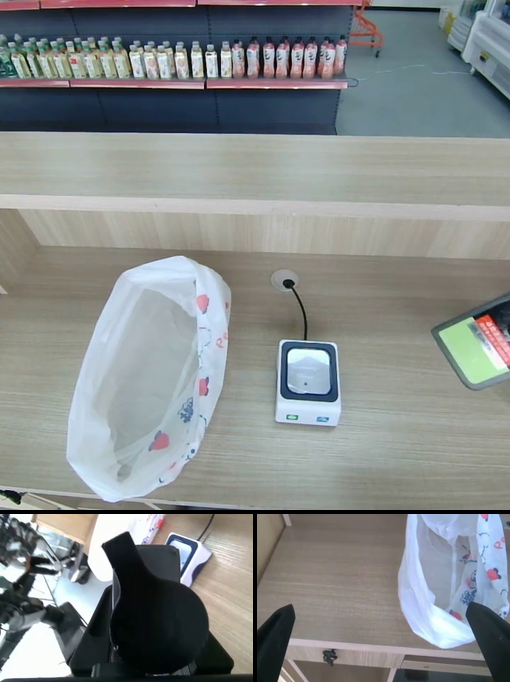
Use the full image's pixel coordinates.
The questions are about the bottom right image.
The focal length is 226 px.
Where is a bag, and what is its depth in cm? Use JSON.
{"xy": [453, 569], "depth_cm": 47.5}
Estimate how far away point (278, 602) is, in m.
0.43
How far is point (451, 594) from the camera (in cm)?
44.1
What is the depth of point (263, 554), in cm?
48.8
